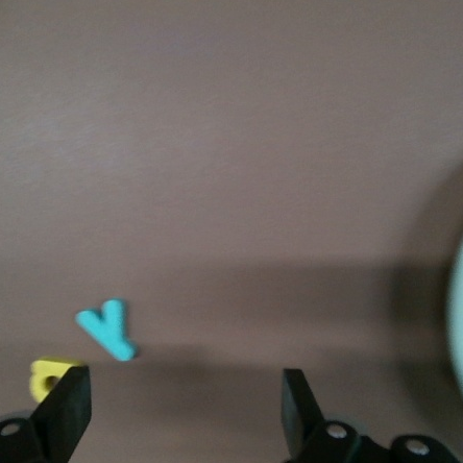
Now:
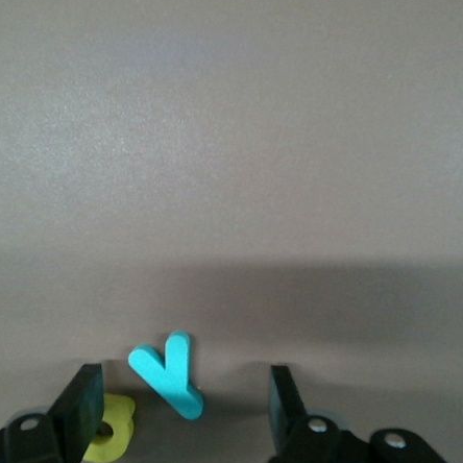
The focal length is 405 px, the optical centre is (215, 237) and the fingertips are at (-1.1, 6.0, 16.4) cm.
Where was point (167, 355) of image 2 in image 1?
[105, 313]
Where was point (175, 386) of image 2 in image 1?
[111, 336]
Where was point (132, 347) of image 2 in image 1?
[78, 310]
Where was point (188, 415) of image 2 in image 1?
[120, 358]
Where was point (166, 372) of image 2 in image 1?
[104, 326]
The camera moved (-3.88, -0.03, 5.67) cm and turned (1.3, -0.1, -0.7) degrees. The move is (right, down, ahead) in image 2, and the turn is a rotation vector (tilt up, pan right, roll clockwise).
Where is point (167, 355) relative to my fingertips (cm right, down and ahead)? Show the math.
In image 1: (105, 313)
Lens distortion: small
Corrected for the turn = (105, 313) rotated by (-1.3, 0.1, 0.7) degrees = (104, 321)
Disparity in x = 104 - 167 = -63 px
Pixels from centre = 104 - 215 = -111 px
Depth = (focal length · move right - pixels from centre · move ahead) / disparity = (405 · (-3.88) - (-111) · 5.67) / (-63) = (-1571.4 - (-629.37)) / (-63) = -942.03 / (-63) = 15.0 cm
Right of the camera = (x - centre x) · depth / focal length = (167 - 215) · 15.0 / 405 = -1.8 cm
Down from the camera = (y - centre y) · depth / focal length = (355 - 237) · 15.0 / 405 = 4.4 cm
From the fingertips = (right, down, depth) - fingertips = (-1.8, 4.4, 15.0) - (-1.1, 6.0, 16.4) = (-0.7, -1.6, -1.4) cm
Between the fingers? maybe
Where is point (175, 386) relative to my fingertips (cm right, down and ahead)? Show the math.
In image 1: (111, 336)
Lens distortion: small
Corrected for the turn = (111, 336) rotated by (-1.3, 0.1, 0.7) degrees = (110, 344)
Disparity in x = 110 - 175 = -65 px
Pixels from centre = 110 - 215 = -105 px
Depth = (focal length · move right - pixels from centre · move ahead) / disparity = (405 · (-3.88) - (-105) · 5.67) / (-65) = (-1571.4 - (-595.35)) / (-65) = -976.05 / (-65) = 15.0 cm
Right of the camera = (x - centre x) · depth / focal length = (175 - 215) · 15.0 / 405 = -1.5 cm
Down from the camera = (y - centre y) · depth / focal length = (386 - 237) · 15.0 / 405 = 5.5 cm
From the fingertips = (right, down, depth) - fingertips = (-1.5, 5.5, 15.0) - (-1.1, 6.0, 16.4) = (-0.4, -0.5, -1.4) cm
Between the fingers? yes
